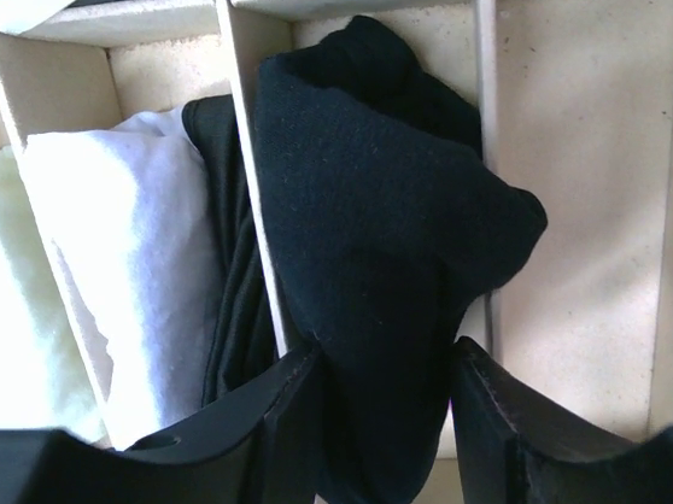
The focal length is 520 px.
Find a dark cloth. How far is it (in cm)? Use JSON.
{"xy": [402, 230], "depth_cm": 11.3}
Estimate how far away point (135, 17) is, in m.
0.122
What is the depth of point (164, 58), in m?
0.160
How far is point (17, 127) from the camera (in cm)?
12.7
